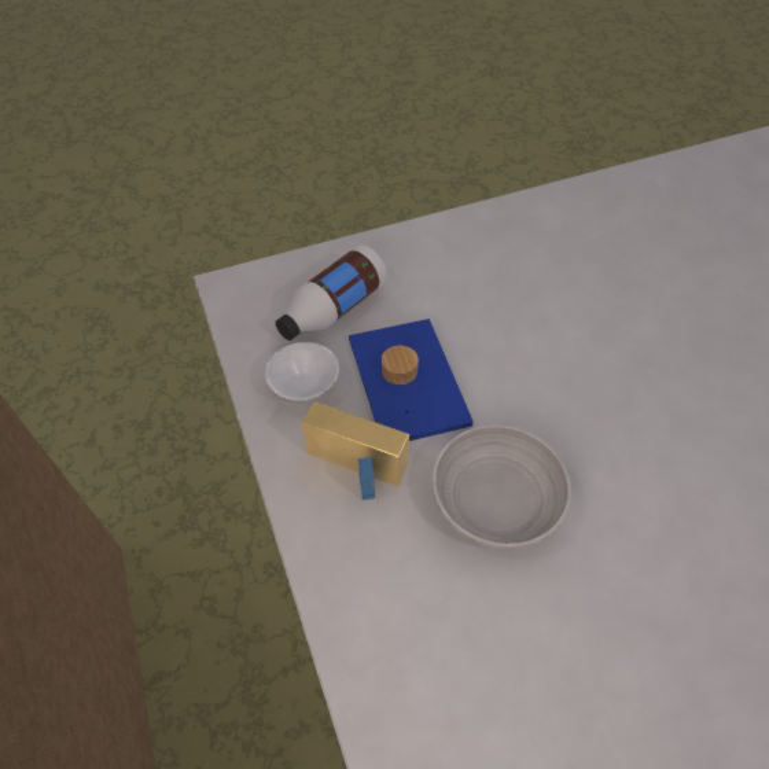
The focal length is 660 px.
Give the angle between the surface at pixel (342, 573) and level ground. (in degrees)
0
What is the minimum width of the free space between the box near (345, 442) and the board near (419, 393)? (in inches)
0.4
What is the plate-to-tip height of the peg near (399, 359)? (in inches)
0.8
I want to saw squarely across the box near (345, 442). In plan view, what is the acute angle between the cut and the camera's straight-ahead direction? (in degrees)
23
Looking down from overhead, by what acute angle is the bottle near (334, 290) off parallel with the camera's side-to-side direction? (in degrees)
48
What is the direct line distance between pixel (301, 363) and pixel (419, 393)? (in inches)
5.8
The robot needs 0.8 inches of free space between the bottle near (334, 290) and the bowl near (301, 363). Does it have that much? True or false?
False
